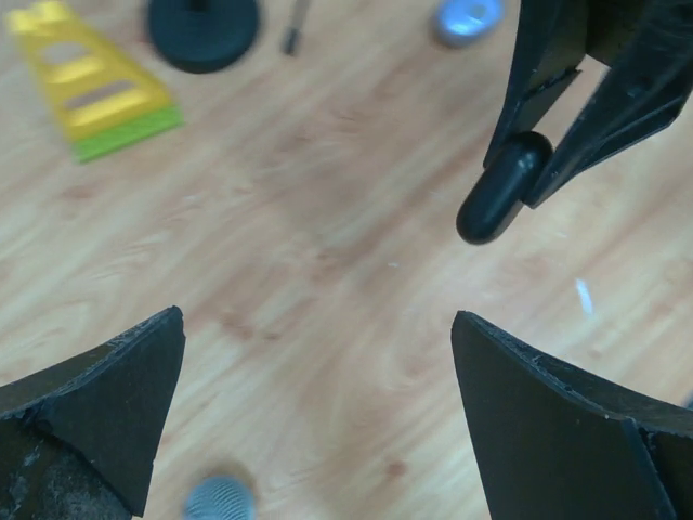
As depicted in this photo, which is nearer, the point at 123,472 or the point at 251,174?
the point at 123,472

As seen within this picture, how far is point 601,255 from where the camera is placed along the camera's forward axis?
1.336 feet

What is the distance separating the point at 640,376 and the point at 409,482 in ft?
0.676

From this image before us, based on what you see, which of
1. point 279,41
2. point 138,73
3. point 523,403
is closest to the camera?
point 523,403

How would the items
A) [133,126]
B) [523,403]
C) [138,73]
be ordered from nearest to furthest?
[523,403] → [138,73] → [133,126]

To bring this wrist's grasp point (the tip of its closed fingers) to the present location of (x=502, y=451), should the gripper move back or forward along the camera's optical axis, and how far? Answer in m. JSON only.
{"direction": "back", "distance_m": 0.039}

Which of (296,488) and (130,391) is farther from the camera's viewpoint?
(296,488)

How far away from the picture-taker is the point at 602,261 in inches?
15.98

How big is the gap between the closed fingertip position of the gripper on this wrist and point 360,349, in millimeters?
238

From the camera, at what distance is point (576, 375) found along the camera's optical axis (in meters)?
0.097

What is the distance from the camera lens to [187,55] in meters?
0.409

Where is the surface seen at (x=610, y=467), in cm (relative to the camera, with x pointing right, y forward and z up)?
(3.9, 7.1, -3.1)

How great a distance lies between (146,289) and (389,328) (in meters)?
0.204

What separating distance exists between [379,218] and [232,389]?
18.6cm

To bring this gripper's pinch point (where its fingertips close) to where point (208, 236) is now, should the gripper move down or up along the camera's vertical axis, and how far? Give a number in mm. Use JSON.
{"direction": "up", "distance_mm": 39}

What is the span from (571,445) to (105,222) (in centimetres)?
40.0

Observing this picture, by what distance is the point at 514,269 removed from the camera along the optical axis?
0.401 m

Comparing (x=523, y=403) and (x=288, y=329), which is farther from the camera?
(x=288, y=329)

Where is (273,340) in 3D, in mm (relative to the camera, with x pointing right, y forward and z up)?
(-60, 378, -66)

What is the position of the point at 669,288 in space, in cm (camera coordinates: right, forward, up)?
(27.1, 40.4, -2.4)

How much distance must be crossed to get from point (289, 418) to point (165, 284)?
15.0 centimetres

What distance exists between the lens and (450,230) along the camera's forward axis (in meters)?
0.405

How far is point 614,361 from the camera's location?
38.9cm

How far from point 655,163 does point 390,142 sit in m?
0.236

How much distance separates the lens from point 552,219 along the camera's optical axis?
411 millimetres

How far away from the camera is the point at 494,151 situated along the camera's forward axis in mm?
255

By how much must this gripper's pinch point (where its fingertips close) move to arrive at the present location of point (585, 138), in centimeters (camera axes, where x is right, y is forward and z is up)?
(11.7, 6.9, 7.4)
